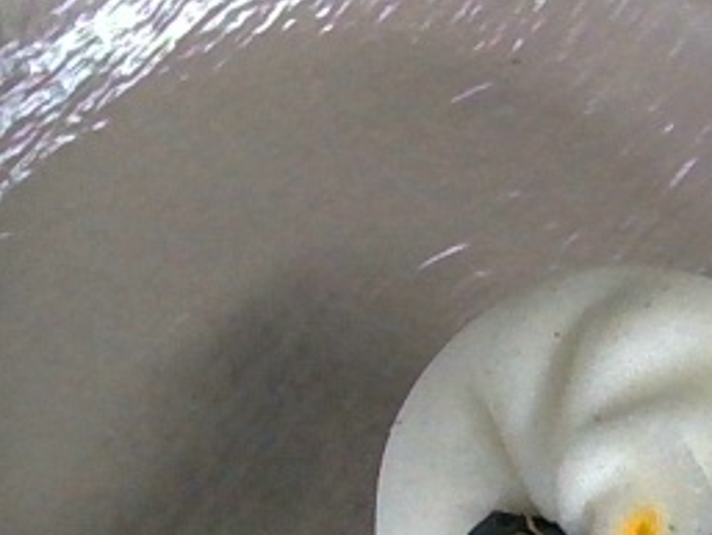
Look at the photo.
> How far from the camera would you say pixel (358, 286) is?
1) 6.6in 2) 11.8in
1
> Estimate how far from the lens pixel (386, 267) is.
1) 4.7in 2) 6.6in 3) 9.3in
2
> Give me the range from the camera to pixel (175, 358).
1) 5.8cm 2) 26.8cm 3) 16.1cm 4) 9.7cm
3
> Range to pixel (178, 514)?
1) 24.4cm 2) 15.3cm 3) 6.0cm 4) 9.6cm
2
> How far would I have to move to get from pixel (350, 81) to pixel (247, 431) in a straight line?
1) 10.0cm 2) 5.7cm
2
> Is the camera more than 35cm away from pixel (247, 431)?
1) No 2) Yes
1
